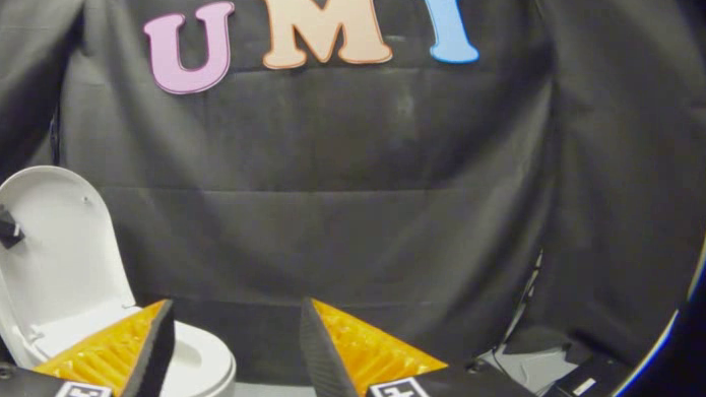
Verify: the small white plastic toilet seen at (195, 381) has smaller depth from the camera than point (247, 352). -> Yep
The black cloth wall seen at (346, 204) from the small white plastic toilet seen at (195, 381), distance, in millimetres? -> 604 mm
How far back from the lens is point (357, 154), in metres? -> 0.860 m
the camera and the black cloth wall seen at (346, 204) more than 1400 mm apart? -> Nope
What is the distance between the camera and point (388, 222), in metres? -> 0.894 m
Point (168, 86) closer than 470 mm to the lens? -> Nope
